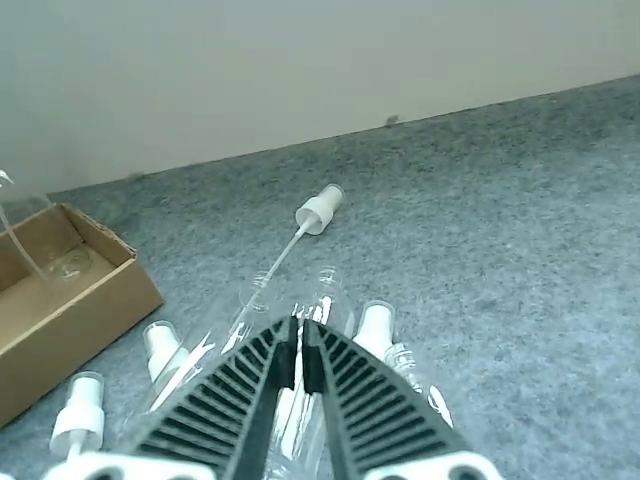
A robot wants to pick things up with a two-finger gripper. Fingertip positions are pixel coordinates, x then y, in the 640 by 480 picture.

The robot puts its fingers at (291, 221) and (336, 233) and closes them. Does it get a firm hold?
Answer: Yes

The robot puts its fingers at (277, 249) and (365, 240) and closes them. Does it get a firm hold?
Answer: No

